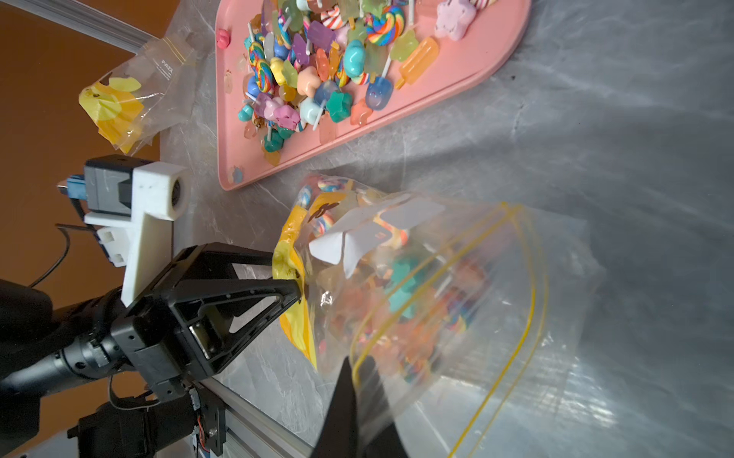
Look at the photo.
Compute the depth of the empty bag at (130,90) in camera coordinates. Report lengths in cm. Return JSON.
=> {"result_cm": 41.6}
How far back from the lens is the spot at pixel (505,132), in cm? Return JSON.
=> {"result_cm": 14.7}
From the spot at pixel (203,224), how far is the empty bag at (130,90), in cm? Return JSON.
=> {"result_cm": 22.7}
